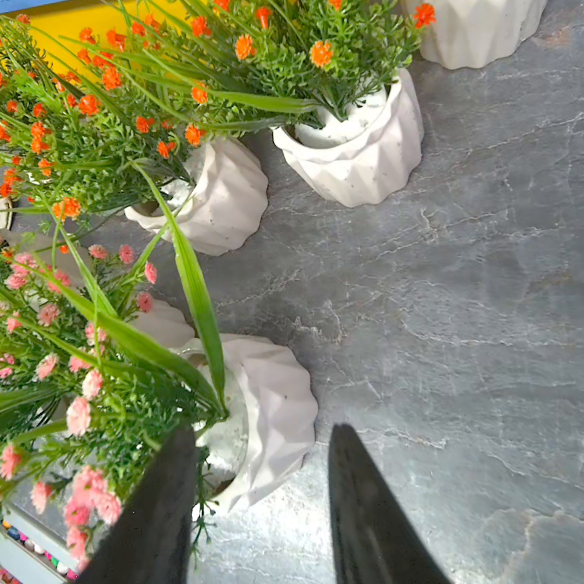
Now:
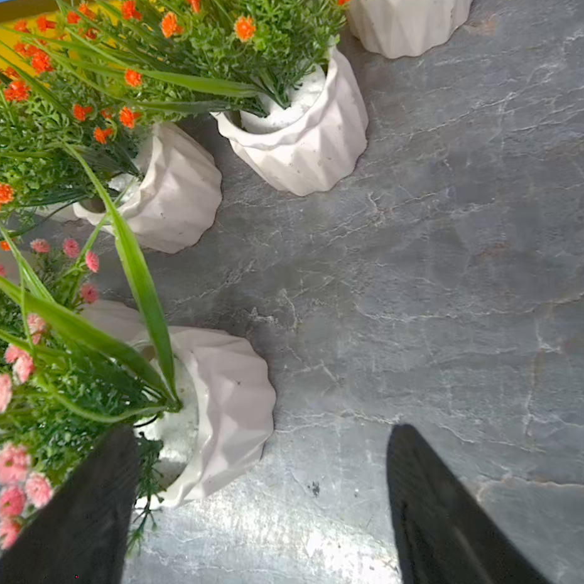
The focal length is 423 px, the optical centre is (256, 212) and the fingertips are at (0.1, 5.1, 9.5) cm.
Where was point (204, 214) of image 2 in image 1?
[250, 219]
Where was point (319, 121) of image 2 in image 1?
[379, 138]
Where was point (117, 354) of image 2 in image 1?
[174, 368]
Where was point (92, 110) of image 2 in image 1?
[154, 122]
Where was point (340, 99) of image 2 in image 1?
[401, 115]
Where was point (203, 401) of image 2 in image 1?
[254, 415]
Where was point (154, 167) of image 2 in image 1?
[206, 174]
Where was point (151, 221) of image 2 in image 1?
[199, 227]
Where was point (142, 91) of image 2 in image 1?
[207, 107]
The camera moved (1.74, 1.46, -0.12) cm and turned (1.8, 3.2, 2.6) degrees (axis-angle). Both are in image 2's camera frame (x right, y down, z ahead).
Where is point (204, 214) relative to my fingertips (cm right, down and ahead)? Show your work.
Match in image 1: (250, 219)
Lens distortion: small
With the camera's turn undone = (250, 219) rotated by (-1.8, -3.2, -2.6) degrees = (227, 233)
Shift in x = 227 − 204 = 23 px
Pixels from centre = 227 − 256 = -29 px
Depth = (focal length × move right − pixels from centre × move ahead) / shift = (423 × 1.74 − (-29) × (-0.12)) / 23 = (736.02 − 3.48) / 23 = 732.54 / 23 = 31.8 cm
Right of the camera = (x − centre x) × depth / focal length = (204 − 256) × 31.8 / 423 = -3.9 cm
Down from the camera = (y − centre y) × depth / focal length = (214 − 212) × 31.8 / 423 = 0.2 cm
Offset = (right, down, depth) − fingertips = (-3.9, 0.2, 31.8) − (0.1, 5.1, 9.5) = (-4.0, -4.9, 22.3) cm
Between the fingers? no
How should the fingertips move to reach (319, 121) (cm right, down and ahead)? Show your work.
Match in image 1: (379, 138)
Lens distortion: small
With the camera's turn undone = (379, 138) rotated by (-1.8, -3.2, -2.6) degrees = (350, 148)
Shift in x = 350 − 319 = 31 px
Pixels from centre = 350 − 256 = 94 px
Depth = (focal length × move right − pixels from centre × move ahead) / shift = (423 × 1.74 − 94 × (-0.12)) / 31 = (736.02 − (-11.28)) / 31 = 747.3 / 31 = 24.1 cm
Right of the camera ≈ 3.6 cm
Down from the camera ≈ -4.8 cm
Offset = (right, down, depth) − fingertips = (3.6, -4.8, 24.1) − (0.1, 5.1, 9.5) = (3.5, -9.9, 14.6) cm
Between the fingers? no
